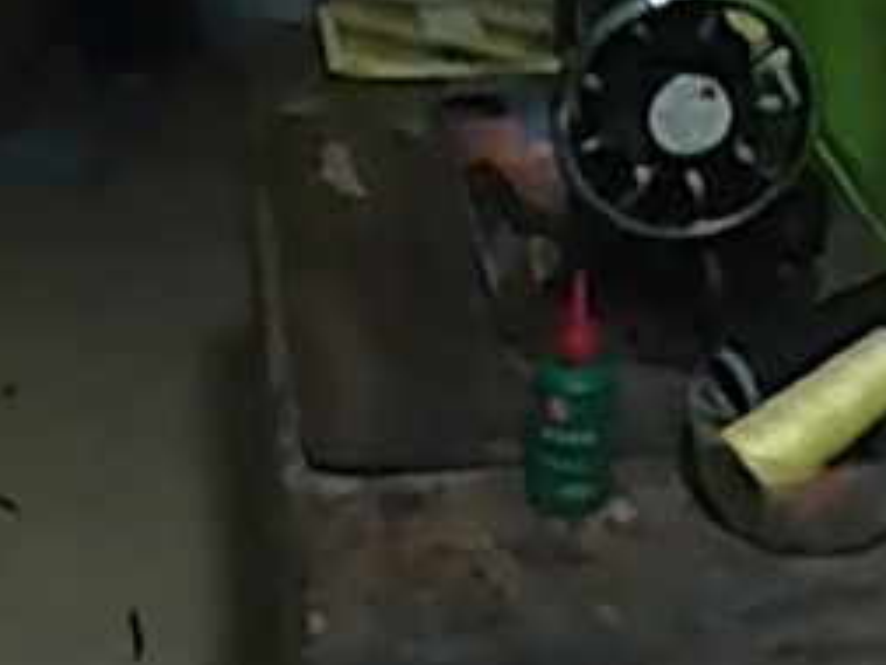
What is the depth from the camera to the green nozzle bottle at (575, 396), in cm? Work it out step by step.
Edge pixels: (575, 271), (568, 523)
Actual span across the view ≈ 12.4 cm
Apparent span = √((575 − 568)² + (523 − 271)²) = 252 px
Focal length ≈ 2150 px
Depth = focal length × actual span / apparent span = 2150 × 12.4 / 252 = 105.8 cm
